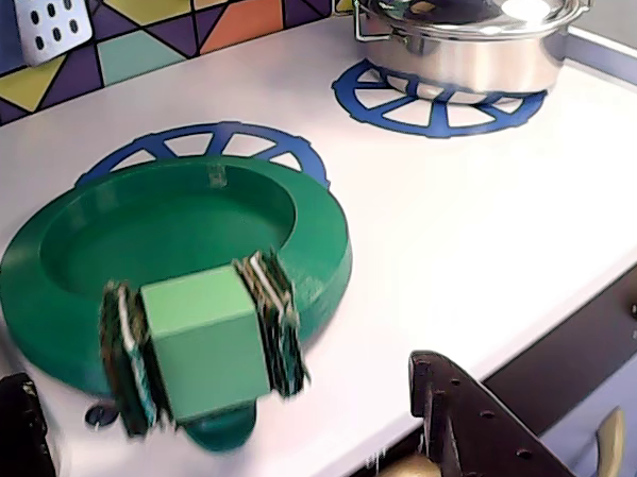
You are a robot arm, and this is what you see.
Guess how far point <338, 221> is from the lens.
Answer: 21.5 centimeters
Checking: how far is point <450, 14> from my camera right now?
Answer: 30.4 centimeters
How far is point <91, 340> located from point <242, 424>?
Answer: 4.8 centimeters
